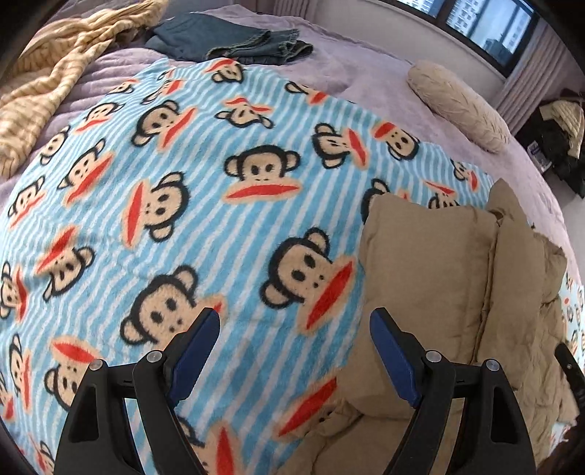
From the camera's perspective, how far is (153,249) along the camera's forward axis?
0.159m

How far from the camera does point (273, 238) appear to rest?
7.14 inches

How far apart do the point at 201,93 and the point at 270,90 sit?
9.7cm

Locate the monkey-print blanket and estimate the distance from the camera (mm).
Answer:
(205, 204), 186 mm

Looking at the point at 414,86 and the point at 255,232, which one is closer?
the point at 255,232

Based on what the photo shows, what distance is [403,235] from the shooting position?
0.171 m

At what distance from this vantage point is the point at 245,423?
0.390ft

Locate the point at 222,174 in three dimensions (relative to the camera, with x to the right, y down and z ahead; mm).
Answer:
(-70, -72, 202)

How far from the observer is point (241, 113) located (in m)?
0.231

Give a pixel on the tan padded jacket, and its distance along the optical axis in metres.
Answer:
(431, 270), 0.156 metres

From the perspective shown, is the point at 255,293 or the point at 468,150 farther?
the point at 468,150

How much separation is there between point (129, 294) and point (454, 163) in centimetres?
45.3

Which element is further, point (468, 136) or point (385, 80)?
point (385, 80)

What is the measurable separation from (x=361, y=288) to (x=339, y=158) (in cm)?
14.2

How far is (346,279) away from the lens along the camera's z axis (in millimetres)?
181

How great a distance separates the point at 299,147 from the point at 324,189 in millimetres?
61

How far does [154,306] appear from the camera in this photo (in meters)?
0.140

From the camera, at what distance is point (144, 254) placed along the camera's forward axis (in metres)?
0.156

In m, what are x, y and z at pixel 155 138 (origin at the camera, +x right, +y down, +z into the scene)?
(-0.153, -0.122, 0.192)
